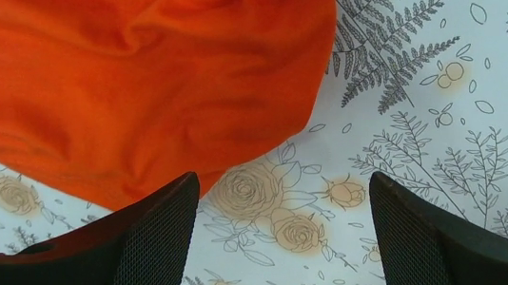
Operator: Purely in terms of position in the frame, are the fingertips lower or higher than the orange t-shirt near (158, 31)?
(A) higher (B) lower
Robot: B
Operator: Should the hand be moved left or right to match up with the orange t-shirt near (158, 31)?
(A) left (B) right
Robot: A
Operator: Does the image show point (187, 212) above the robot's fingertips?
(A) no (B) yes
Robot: A
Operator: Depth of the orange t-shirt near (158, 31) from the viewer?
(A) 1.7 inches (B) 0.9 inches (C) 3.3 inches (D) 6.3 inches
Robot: D
